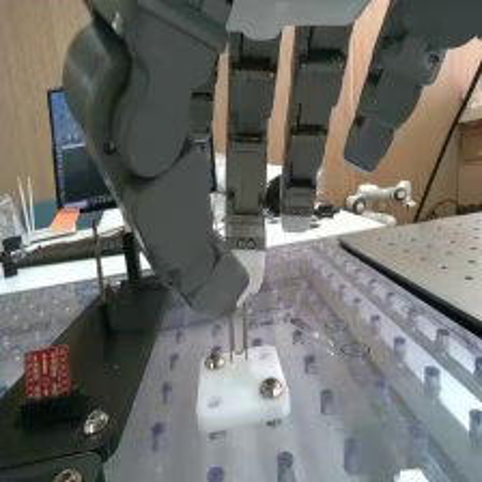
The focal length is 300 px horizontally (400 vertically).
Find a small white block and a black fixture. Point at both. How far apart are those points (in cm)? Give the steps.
Small white block: at (242, 405), depth ≈ 12.3 cm
Black fixture: at (119, 349), depth ≈ 17.8 cm
Gap across the image ≈ 7.5 cm
Depth gap = 17.8 - 12.3 = 5.5 cm
Straight-line distance = √(gap across the image² + depth gap²) = √(7.5² + 5.5²) = 9.3 cm
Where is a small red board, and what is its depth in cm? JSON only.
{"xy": [48, 373], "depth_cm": 13.4}
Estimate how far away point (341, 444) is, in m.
0.108
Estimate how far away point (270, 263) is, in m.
0.309
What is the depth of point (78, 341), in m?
0.194
